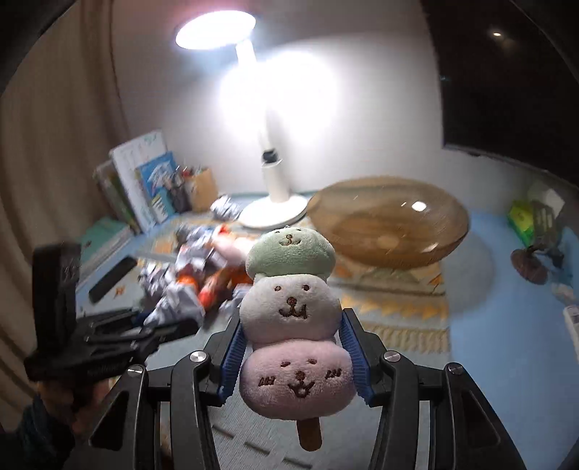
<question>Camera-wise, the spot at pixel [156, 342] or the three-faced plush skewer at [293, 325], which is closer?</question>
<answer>three-faced plush skewer at [293, 325]</answer>
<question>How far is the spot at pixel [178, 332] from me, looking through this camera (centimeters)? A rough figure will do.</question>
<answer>17</answer>
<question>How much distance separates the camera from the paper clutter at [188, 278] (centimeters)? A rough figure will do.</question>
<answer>32</answer>
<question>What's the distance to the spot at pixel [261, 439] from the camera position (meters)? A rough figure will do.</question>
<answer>0.16</answer>
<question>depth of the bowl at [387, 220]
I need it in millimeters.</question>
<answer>398</answer>
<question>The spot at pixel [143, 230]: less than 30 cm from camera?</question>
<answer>No.</answer>
